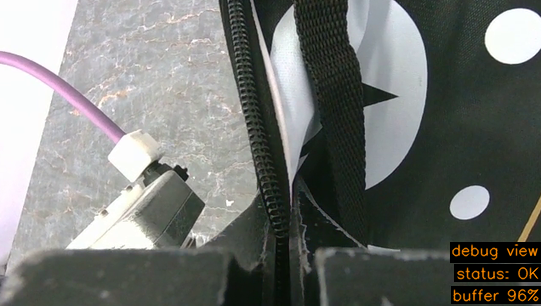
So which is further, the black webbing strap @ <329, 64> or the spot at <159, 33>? the spot at <159, 33>
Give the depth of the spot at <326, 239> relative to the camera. Maybe 8.4 cm.
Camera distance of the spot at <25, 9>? Depth: 70.2 cm.
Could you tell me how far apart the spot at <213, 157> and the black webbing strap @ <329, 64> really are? Roughly 31.2 cm in a straight line.
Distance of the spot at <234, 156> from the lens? It's roughly 41.1 cm from the lens.
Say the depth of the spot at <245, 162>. It's 40.0 cm away.
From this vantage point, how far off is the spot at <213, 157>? About 43.1 cm from the camera.
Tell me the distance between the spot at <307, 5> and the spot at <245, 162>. About 28.4 cm.
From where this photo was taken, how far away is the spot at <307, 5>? I'd say 12.6 cm.
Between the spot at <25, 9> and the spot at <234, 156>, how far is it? It's about 58.2 cm.
